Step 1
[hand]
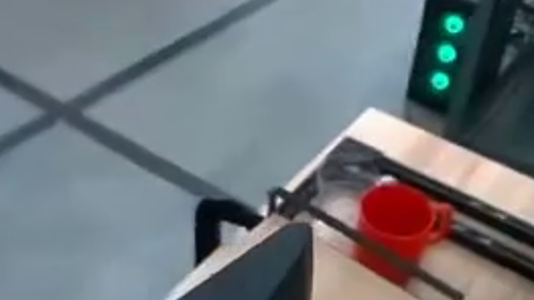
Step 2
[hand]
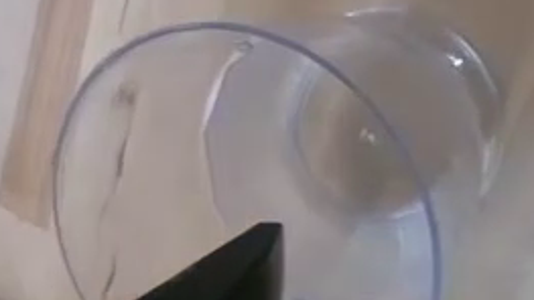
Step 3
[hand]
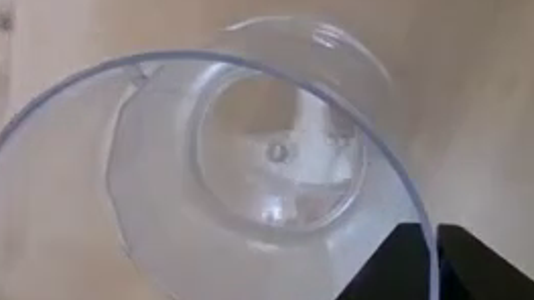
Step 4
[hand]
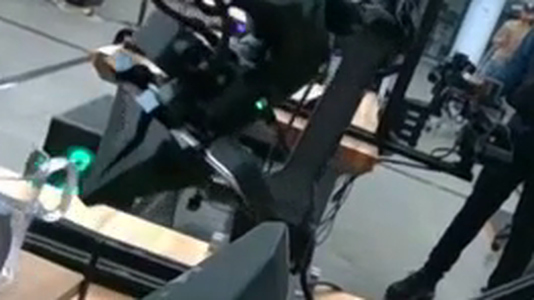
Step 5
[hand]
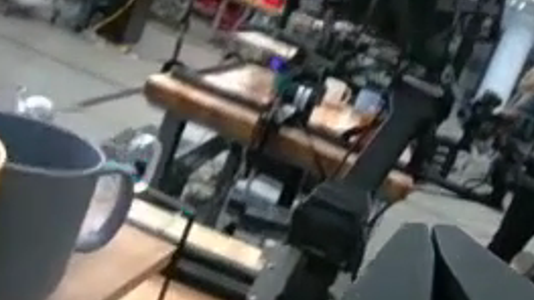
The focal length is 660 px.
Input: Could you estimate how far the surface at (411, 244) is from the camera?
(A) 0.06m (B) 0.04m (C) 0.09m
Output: C
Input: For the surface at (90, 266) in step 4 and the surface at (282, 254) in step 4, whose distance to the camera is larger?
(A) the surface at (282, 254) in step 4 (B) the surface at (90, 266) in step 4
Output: B
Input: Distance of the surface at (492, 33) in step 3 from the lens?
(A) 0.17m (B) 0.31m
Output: A
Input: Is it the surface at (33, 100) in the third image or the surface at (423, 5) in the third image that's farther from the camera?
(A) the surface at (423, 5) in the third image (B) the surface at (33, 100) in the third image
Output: B
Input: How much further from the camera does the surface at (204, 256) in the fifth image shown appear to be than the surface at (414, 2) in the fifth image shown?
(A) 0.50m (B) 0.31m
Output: B
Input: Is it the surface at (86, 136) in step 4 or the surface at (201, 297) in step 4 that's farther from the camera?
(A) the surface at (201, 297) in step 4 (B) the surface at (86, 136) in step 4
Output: B
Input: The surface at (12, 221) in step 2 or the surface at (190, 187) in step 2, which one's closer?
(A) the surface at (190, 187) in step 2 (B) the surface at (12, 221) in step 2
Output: A
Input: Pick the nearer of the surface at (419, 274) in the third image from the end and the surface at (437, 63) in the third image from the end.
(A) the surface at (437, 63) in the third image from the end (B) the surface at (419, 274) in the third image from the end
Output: B
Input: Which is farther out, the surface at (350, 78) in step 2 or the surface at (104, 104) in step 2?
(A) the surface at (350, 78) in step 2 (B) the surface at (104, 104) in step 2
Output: B
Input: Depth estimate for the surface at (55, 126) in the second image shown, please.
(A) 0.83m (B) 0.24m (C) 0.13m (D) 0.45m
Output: B
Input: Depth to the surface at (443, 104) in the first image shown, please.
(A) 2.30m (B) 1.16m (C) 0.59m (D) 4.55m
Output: A
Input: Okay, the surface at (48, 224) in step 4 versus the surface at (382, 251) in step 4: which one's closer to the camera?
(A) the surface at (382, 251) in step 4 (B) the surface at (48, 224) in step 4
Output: B
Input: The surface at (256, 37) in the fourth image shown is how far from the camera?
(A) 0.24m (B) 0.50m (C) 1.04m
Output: B
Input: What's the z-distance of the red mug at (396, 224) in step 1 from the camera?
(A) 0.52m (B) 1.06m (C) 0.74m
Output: C
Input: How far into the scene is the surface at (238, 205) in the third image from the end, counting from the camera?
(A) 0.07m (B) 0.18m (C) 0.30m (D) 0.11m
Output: B
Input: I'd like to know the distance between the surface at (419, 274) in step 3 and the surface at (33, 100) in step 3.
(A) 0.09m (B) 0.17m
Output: B
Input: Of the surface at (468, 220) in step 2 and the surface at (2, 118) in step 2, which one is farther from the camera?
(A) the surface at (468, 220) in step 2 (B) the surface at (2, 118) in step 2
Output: B
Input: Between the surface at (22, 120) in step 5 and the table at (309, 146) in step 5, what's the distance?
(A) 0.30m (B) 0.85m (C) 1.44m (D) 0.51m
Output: C
